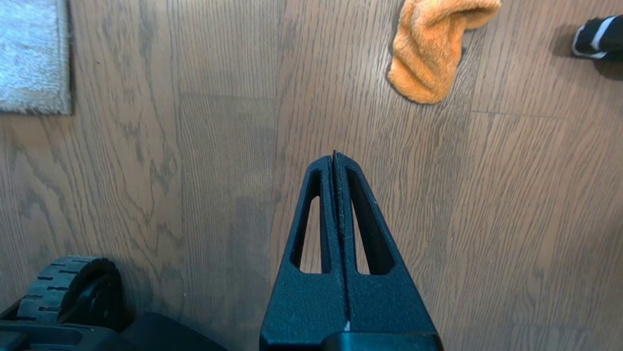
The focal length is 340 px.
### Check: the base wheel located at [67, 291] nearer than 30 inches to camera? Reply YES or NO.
YES

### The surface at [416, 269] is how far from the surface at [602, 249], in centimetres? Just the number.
26.6

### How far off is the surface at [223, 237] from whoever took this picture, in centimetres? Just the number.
49.0

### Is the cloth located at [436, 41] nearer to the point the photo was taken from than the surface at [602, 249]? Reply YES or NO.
YES

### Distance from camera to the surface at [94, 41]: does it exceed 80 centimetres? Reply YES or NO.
NO

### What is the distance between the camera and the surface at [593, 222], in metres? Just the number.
0.473

